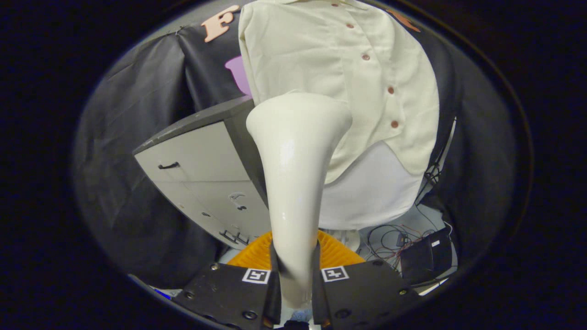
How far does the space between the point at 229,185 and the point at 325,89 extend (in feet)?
1.006

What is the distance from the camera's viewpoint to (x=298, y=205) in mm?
96

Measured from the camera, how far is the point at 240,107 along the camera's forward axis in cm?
22.7

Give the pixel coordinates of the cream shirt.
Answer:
[330, 59]

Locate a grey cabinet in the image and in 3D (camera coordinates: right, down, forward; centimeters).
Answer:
[202,174], at (-22.4, 0.9, 30.6)

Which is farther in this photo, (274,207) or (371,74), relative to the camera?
(371,74)

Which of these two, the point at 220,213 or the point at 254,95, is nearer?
the point at 254,95

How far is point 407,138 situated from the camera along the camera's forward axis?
24.4cm

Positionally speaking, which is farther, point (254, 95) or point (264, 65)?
point (254, 95)

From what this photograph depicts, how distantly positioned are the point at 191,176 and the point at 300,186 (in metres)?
0.353

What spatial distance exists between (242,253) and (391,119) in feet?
1.035

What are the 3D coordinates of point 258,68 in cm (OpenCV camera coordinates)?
(-6.7, -20.6, 19.9)

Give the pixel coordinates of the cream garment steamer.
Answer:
(296, 156)

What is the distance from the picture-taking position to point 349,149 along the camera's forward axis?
270 mm

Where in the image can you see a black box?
(424, 256)

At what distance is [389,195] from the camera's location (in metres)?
0.330

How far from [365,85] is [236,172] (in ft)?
1.009

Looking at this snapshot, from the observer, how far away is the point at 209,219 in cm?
53.1

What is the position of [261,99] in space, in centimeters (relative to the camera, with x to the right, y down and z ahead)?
(-6.4, -14.9, 23.8)

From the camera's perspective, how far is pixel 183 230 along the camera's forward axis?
26.06 inches

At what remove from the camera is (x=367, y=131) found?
246mm
